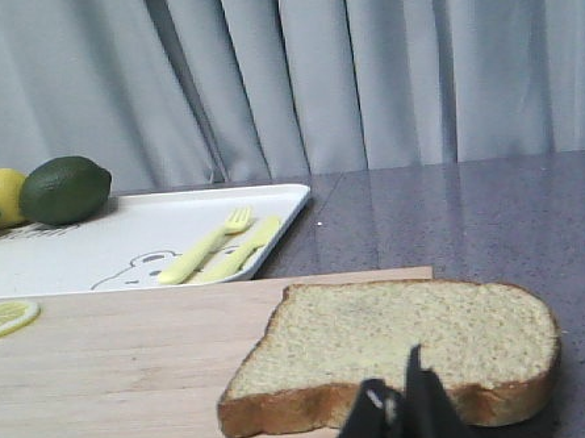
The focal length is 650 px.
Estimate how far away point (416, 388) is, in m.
0.11
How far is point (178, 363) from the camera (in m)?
0.34
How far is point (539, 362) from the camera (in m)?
0.27
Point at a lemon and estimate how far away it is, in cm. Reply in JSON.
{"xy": [0, 184], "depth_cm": 65.9}
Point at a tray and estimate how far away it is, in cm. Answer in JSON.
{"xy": [117, 250], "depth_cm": 57.2}
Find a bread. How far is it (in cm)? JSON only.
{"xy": [488, 336], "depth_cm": 29.1}
